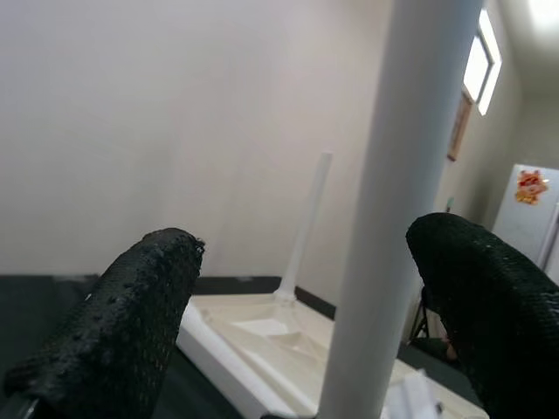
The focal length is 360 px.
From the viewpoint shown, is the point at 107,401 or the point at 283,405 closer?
the point at 107,401

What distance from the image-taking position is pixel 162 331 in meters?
0.074

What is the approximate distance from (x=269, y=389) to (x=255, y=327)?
0.239 metres

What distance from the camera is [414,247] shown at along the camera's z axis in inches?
3.89

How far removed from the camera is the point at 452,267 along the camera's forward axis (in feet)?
0.267

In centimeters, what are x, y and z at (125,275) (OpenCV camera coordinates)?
(-3.0, 1.3, 6.9)

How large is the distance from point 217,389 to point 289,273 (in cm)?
42.7

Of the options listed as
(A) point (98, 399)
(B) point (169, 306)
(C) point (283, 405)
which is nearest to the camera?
(A) point (98, 399)

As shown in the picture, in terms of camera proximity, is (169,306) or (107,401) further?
(169,306)

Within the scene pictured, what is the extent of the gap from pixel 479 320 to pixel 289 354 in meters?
0.568

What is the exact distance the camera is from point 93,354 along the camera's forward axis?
0.180ft

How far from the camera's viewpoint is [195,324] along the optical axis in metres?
0.579

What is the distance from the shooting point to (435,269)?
87 millimetres

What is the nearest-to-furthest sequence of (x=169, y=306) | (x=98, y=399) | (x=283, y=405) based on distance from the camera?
1. (x=98, y=399)
2. (x=169, y=306)
3. (x=283, y=405)

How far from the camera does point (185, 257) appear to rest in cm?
9.0

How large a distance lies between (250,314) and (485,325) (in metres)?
0.718

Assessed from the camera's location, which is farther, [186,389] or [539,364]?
[186,389]

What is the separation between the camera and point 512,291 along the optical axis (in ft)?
0.212

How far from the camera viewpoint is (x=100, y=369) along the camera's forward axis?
0.055 metres

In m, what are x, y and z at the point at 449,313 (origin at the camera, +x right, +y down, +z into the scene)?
(0.040, 0.024, 0.083)

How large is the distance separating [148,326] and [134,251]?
0.063 feet

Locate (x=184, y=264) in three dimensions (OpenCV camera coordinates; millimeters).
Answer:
(-24, 14, 89)

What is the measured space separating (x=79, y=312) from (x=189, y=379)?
485 mm
